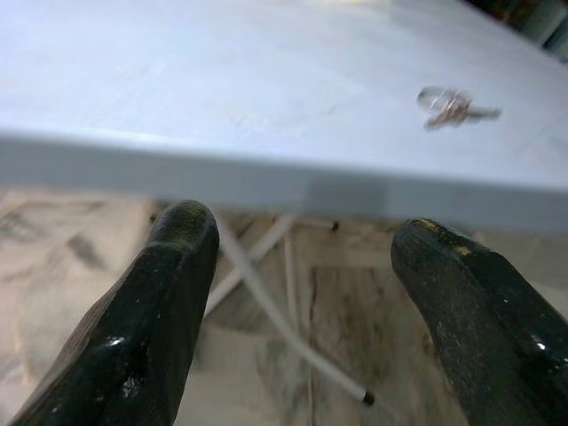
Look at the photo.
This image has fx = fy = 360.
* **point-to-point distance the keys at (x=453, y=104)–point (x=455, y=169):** 10.1 centimetres.
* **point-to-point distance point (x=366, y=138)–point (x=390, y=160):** 2.5 centimetres.
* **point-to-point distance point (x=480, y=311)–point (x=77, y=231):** 114.4 centimetres.
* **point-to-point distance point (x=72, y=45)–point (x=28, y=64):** 4.2 centimetres.
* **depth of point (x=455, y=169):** 22.4 centimetres.
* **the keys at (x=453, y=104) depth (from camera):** 29.7 centimetres.
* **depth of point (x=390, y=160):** 22.1 centimetres.
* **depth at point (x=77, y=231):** 101.9 centimetres.
